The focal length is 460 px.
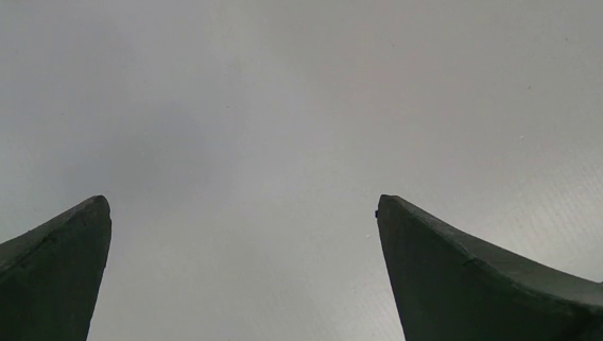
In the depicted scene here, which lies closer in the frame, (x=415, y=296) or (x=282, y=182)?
(x=415, y=296)

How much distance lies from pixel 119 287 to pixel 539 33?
309 mm

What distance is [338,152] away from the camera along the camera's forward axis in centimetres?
29.2

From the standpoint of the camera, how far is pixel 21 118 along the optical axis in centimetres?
28.3

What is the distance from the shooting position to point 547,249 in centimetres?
29.8

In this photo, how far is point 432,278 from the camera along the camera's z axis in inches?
4.42

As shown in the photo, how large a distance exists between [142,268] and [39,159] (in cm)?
9.9

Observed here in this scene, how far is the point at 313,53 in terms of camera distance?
0.292 meters

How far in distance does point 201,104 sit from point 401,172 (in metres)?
0.133

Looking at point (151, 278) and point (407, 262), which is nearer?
point (407, 262)

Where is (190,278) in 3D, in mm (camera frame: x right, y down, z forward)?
(-71, 69, 288)

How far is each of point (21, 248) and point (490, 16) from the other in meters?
0.293

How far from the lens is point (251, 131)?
29.0 centimetres

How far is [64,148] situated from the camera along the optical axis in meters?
0.284

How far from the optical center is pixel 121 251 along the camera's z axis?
0.937 ft

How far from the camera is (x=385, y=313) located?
29.3 centimetres

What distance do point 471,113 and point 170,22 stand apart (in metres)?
0.200

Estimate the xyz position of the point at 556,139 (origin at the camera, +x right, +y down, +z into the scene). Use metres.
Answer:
(0.155, -0.019, 0.298)

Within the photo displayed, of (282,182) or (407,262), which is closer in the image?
(407,262)

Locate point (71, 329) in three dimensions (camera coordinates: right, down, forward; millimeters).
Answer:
(-59, 41, 112)

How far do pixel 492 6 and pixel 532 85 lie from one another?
0.180 feet
